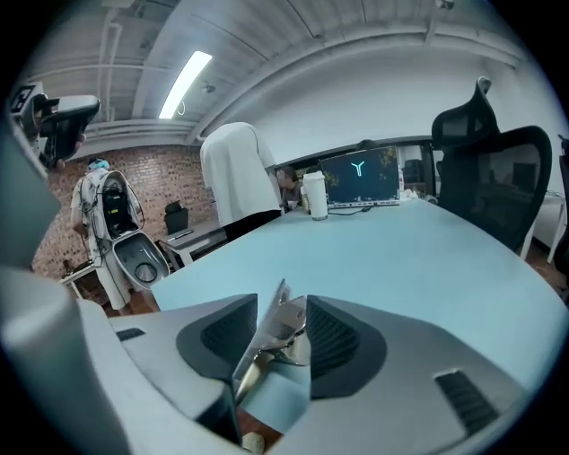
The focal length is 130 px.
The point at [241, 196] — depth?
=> Its depth is about 0.627 m.
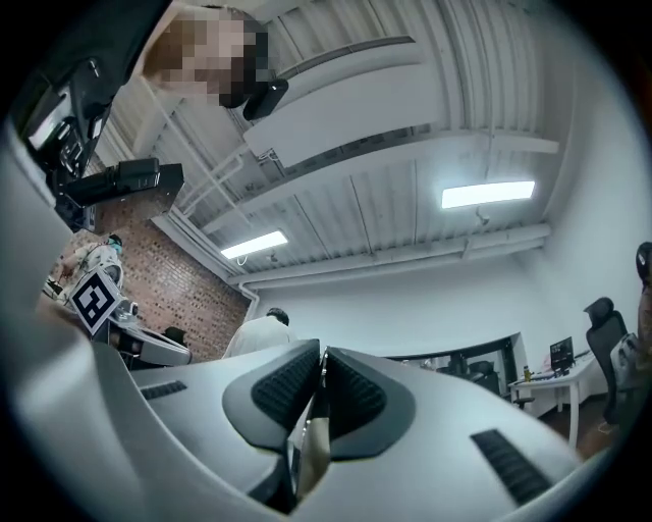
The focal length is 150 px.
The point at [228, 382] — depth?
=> Its depth is about 0.053 m.
